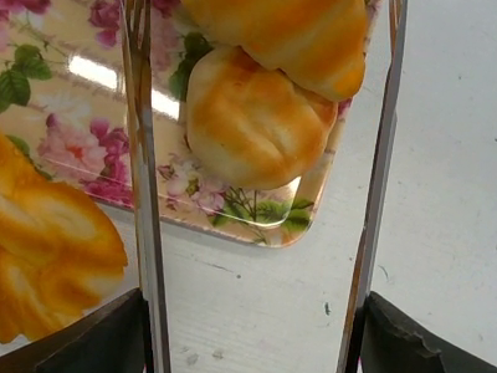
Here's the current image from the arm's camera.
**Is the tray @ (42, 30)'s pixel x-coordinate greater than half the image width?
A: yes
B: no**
B

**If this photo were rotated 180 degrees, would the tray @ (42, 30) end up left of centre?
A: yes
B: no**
B

